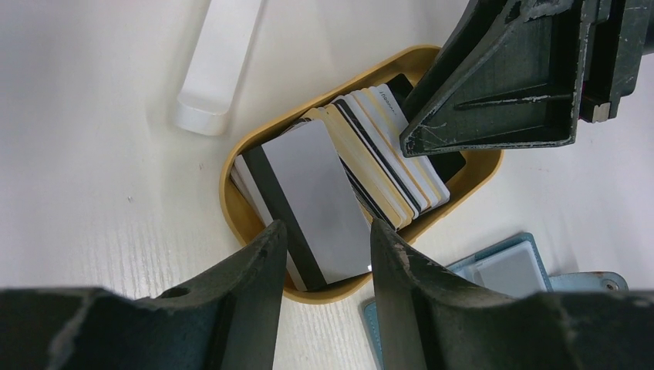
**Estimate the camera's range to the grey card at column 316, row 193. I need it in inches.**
Approximately 7.0in.

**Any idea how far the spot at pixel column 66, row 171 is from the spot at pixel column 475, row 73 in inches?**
Approximately 8.7in.

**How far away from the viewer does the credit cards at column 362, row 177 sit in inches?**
Approximately 7.9in.

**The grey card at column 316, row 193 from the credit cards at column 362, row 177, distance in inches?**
Approximately 1.4in.

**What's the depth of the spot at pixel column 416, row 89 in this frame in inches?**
Approximately 8.0in.

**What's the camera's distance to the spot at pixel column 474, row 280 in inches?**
Approximately 9.5in.

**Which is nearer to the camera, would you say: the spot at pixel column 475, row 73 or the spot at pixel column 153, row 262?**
The spot at pixel column 475, row 73.

